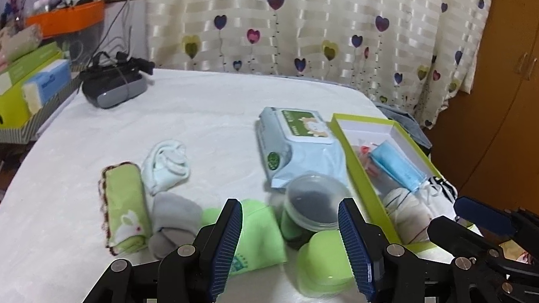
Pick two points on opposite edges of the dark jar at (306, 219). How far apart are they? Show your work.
Physical size ≈ 8.7 cm
Endpoints: (294, 249), (325, 175)
Size in pixels = √((325 - 294)² + (249 - 175)²) = 80 px
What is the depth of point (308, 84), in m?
0.62
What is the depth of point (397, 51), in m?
0.85
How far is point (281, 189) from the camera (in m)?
0.30
